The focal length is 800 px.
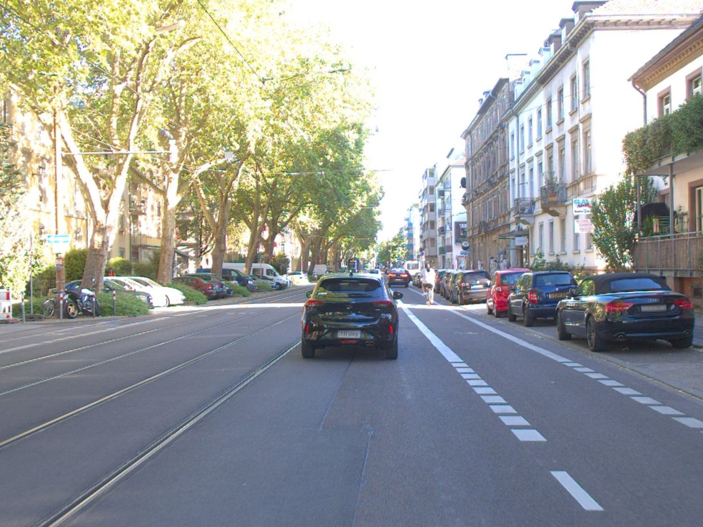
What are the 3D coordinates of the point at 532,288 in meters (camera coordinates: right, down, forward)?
(4.98, 0.66, 21.90)

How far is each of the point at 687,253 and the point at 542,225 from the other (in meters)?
27.8

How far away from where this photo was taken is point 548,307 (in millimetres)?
21626

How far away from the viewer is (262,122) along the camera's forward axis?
43158mm

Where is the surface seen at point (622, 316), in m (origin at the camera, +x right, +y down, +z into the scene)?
(4.87, 0.92, 14.26)

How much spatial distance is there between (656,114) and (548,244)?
19.4 m

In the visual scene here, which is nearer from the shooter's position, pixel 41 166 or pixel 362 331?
pixel 362 331

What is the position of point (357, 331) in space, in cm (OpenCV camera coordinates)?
(10, 106, 1313)

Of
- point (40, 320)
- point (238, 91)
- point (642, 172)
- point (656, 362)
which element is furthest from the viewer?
point (238, 91)

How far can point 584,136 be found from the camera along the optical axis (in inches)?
1518

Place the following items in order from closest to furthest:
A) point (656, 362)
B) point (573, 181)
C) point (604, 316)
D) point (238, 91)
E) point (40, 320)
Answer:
point (656, 362)
point (604, 316)
point (40, 320)
point (238, 91)
point (573, 181)

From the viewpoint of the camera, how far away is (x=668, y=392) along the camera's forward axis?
33.2 feet

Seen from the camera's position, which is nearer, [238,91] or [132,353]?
[132,353]

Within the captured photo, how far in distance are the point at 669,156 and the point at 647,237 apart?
2.95 m

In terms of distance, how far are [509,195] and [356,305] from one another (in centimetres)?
4894

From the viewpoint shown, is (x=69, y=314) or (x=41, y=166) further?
(x=41, y=166)

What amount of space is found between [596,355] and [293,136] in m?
30.9

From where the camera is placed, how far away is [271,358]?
14.3 metres

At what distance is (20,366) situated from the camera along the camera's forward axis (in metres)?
14.2

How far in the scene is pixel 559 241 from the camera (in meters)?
44.8

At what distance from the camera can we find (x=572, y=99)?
4156 cm

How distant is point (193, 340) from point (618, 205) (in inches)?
672

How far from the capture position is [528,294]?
2208cm
